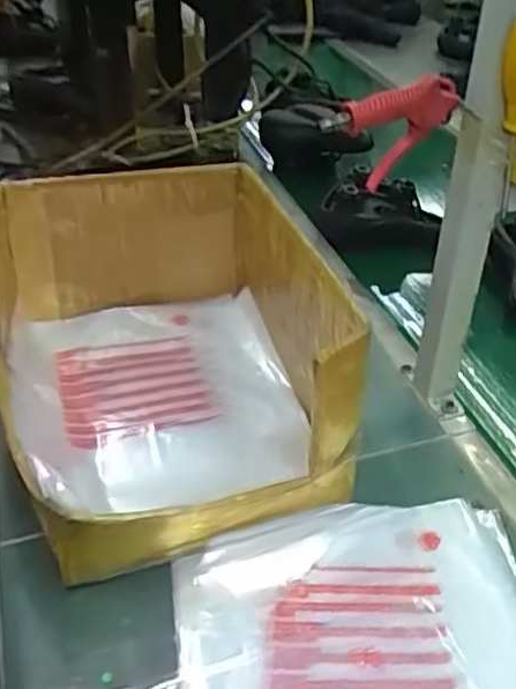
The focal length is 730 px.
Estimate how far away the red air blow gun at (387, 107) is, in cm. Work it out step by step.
Endpoints: (350, 134), (460, 97)
Real span: about 11.4 cm
Span in the image = sqrt((460 - 350)^2 + (134 - 97)^2) = 116 px
Distance from the camera = focal length * real span / span in the image = 730 * 11.4 / 116 = 71.7 cm
